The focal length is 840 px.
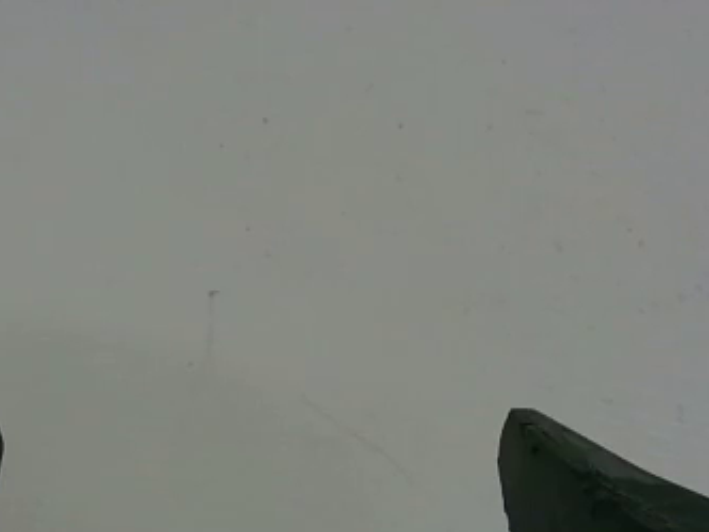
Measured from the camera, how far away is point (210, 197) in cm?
32.2

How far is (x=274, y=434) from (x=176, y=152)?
13.8 cm

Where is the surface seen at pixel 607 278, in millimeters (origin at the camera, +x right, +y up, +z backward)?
(89, -5, -305)

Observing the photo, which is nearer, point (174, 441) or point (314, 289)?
point (174, 441)

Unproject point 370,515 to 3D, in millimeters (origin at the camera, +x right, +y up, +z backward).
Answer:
(4, -72, -239)

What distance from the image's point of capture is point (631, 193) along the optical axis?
33.6 cm

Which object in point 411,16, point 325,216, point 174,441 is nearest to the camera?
point 174,441

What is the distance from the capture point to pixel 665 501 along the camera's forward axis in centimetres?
9.9

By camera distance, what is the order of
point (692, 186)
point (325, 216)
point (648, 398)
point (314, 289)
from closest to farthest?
point (648, 398), point (314, 289), point (325, 216), point (692, 186)

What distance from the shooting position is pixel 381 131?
35.3 cm

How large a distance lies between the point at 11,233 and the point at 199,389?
0.334 ft

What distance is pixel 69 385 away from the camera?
260mm

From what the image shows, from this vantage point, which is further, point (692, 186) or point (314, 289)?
point (692, 186)

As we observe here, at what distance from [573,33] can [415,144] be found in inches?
4.46

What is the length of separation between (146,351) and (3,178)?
0.107 m

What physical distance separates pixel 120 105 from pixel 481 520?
0.229 meters

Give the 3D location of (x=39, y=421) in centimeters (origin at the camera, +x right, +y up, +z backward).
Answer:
(-9.9, -4.8, -25.0)

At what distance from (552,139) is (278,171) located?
11.4cm

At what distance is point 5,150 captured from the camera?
13.12 inches

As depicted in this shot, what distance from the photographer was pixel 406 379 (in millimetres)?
271

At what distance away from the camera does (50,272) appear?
29.1cm

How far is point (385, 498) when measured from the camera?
0.796 feet

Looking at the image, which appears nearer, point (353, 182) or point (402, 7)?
point (353, 182)
